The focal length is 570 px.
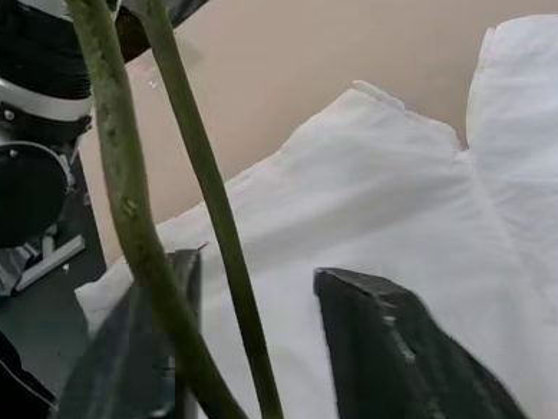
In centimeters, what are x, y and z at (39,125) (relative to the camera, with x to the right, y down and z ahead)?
(-12.5, -4.4, 28.6)

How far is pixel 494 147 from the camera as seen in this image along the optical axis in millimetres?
320

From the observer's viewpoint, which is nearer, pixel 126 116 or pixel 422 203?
pixel 126 116

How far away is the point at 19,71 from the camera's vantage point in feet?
0.89

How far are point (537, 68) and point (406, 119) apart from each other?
0.08m

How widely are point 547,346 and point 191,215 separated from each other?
0.788 ft

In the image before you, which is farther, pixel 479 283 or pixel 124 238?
pixel 479 283

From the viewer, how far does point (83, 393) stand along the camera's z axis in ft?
0.19

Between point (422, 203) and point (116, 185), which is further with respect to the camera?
point (422, 203)

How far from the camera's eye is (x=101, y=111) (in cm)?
6.0

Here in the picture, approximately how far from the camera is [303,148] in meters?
0.39

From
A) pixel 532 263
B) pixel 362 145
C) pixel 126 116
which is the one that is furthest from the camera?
pixel 362 145

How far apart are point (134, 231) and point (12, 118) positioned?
0.25 meters

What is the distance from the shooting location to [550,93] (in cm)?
32.8

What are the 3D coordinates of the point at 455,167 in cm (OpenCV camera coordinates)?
(9.5, -2.3, 32.4)

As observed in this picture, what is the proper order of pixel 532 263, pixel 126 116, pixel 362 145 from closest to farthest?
pixel 126 116 → pixel 532 263 → pixel 362 145

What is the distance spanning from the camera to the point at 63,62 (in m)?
0.27

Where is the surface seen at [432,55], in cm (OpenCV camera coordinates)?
(10.6, -10.8, 41.8)

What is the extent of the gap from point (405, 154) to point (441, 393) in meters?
0.29

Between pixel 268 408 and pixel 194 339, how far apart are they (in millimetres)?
46

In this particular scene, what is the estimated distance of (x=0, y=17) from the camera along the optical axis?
25.9 cm

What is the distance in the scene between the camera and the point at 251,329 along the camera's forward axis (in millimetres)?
110

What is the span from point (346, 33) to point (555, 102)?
0.21 m
